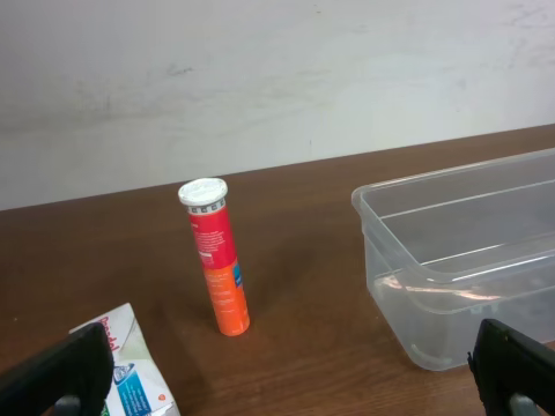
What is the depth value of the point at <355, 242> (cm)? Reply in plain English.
The depth of the point at <355, 242> is 42.5 cm.

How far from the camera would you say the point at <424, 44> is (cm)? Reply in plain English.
Relative to the camera, the point at <424, 44> sits at a depth of 58.2 cm.

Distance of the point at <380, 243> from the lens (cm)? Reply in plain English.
From where the picture was taken, the point at <380, 243> is about 27.3 cm away.

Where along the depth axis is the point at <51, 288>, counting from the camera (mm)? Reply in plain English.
The distance between the lens and the point at <51, 288> is 417 mm.

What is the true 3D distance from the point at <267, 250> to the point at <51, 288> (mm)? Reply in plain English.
The vector from the point at <267, 250> to the point at <51, 288> has a length of 238 mm.

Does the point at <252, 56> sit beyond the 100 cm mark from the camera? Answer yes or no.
no

